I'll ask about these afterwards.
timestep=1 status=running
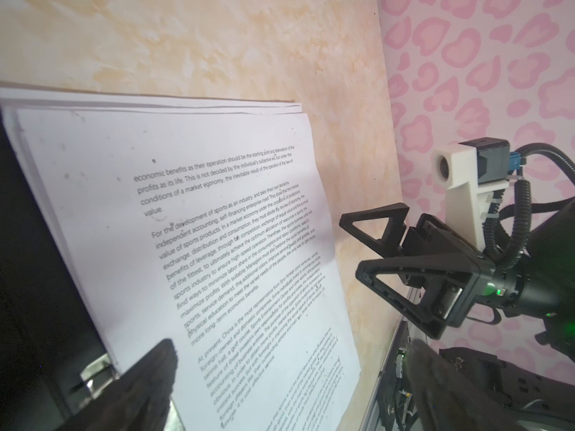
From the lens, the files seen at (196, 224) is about 0.148 meters away.
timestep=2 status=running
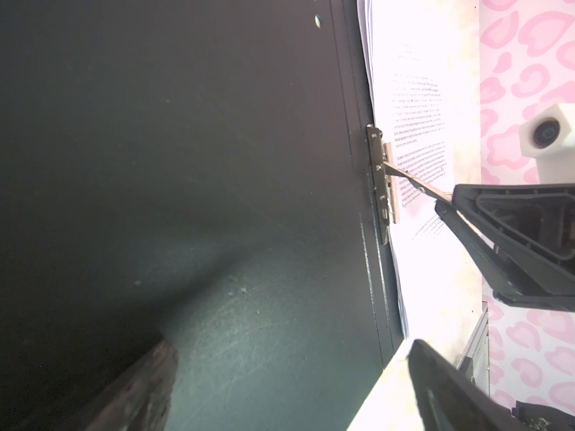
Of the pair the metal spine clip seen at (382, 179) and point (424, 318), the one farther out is point (424, 318).
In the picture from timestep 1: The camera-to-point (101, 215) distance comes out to 0.111 meters.
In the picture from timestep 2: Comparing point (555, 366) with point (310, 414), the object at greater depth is point (555, 366).
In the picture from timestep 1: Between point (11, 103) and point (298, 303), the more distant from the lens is point (298, 303).
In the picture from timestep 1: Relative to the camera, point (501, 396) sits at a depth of 0.323 meters.
